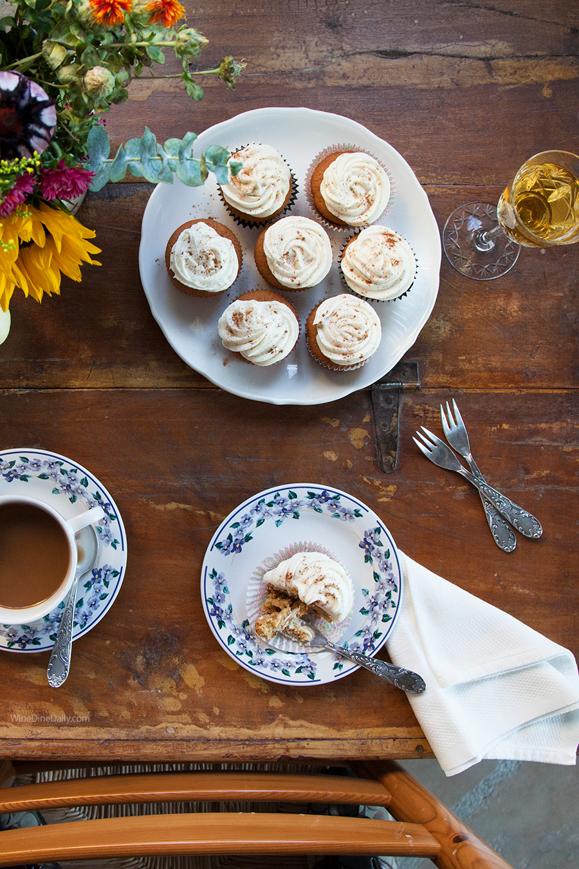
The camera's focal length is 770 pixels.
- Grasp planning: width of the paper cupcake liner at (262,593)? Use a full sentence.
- The real-world width of the paper cupcake liner at (262,593) is close to 9.8 centimeters.
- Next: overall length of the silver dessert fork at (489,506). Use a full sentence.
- Measured end to end, the silver dessert fork at (489,506) is approximately 14.9 centimeters.
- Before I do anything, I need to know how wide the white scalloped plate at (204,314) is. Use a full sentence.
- The breadth of the white scalloped plate at (204,314) is about 27.0 centimeters.
